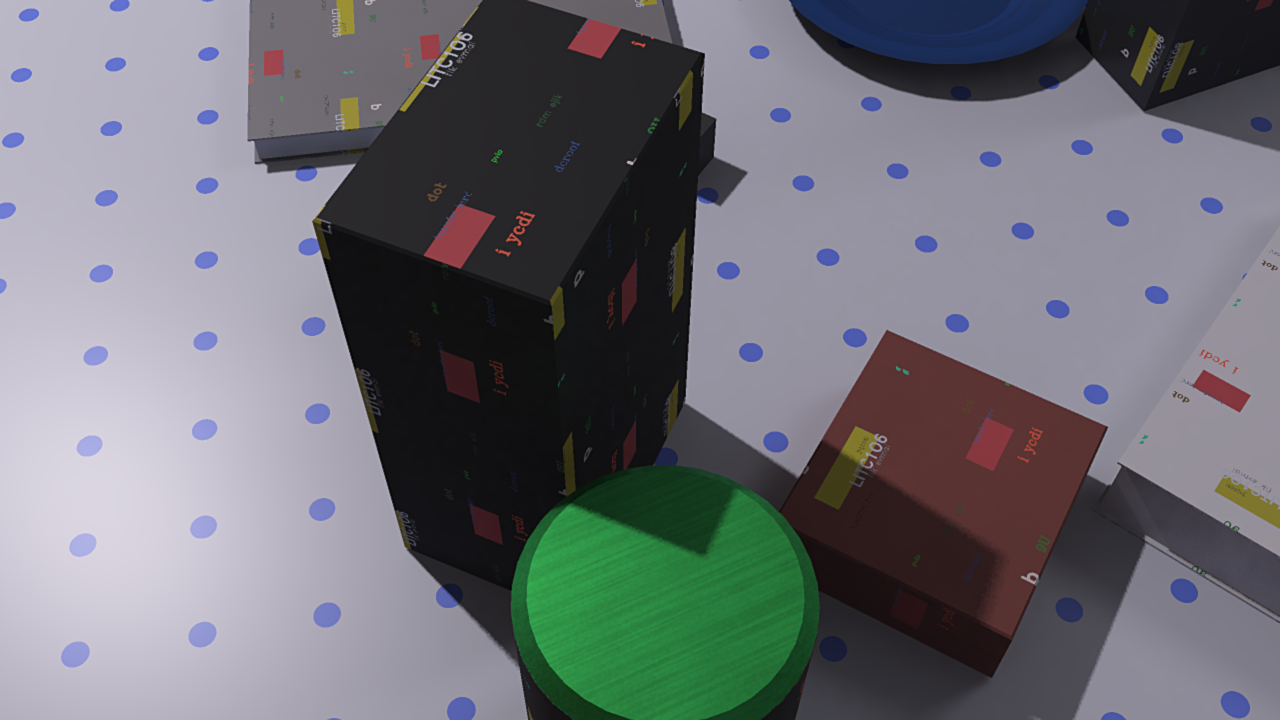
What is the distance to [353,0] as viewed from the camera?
0.595 meters

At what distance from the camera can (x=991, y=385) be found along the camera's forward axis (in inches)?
18.02

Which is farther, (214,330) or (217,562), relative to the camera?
(214,330)

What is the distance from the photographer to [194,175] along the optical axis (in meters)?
0.553

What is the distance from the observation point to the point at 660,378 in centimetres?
43.8

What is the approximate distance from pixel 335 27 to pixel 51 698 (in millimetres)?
299

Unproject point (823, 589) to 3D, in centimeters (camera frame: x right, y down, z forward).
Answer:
(5.9, 7.4, 44.3)

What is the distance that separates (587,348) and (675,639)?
0.252 feet

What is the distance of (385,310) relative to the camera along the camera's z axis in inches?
13.39

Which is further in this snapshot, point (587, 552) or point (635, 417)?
point (635, 417)

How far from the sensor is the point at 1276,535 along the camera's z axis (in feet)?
1.390

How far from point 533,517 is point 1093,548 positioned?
19.2 cm

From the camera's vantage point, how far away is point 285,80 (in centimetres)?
56.5

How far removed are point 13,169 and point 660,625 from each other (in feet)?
1.232

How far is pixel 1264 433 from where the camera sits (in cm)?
44.6

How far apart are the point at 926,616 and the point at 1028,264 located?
16.9 centimetres

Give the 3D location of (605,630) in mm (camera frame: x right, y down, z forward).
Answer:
(-8, 63, 319)

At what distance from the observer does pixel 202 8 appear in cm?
61.2

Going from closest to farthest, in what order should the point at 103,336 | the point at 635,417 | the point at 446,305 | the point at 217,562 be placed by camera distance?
the point at 446,305 < the point at 635,417 < the point at 217,562 < the point at 103,336

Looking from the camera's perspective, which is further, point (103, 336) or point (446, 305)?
point (103, 336)

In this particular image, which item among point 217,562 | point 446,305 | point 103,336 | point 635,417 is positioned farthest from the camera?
point 103,336

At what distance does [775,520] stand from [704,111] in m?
0.279

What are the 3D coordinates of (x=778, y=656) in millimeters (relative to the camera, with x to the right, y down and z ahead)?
(32, 68, 316)
